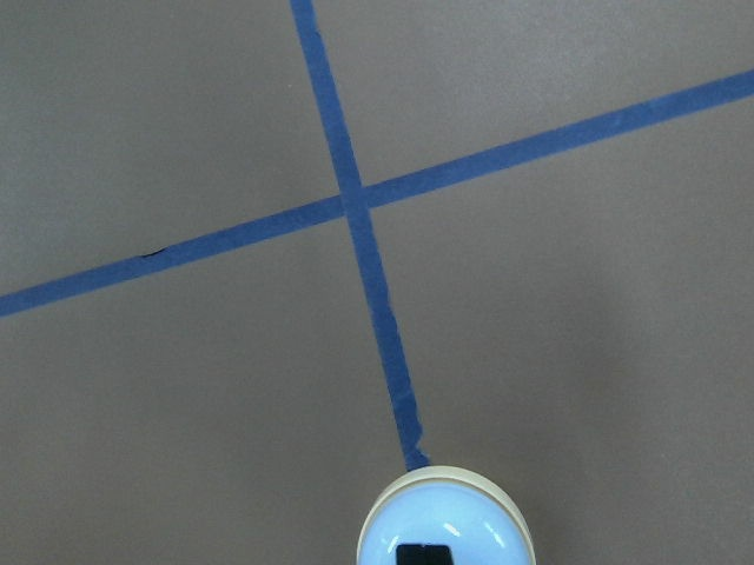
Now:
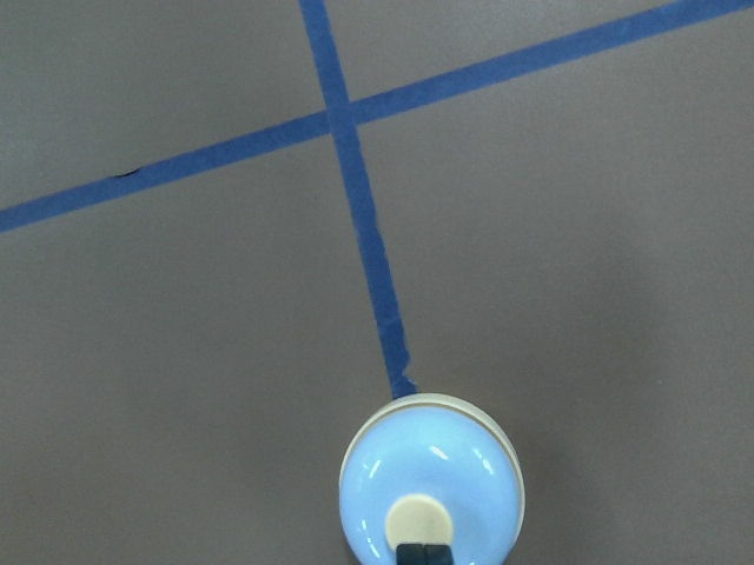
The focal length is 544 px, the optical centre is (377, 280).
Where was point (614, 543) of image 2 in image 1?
out of view
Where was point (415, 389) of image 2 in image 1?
[427, 461]
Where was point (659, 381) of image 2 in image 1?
[661, 455]
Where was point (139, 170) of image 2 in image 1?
[164, 249]
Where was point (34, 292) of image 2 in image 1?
[63, 365]
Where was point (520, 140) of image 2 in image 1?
[523, 224]
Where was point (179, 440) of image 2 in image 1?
[201, 511]
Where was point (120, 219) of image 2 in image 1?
[146, 296]
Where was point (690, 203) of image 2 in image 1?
[685, 283]
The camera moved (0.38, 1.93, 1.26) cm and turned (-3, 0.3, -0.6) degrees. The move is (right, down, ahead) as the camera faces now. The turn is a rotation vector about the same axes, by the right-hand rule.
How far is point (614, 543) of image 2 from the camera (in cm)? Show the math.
Match in image 1: out of view, so can't triangulate
Estimated depth ≈ 18.9 cm
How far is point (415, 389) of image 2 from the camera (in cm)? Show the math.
Match in image 1: (427, 461)
Lens distortion: small
Without the rotation = (427, 461) rotated by (3, -0.3, 0.6) degrees = (422, 430)
Shift in y = 430 − 389 = 41 px
Pixels from centre = 430 − 280 = 150 px
Depth = (focal length × move down − pixels from centre × move ahead) ÷ shift = (544 × 1.93 − 150 × 1.26) ÷ 41 = (1049.92 − 189) ÷ 41 = 860.92 ÷ 41 = 21.0 cm
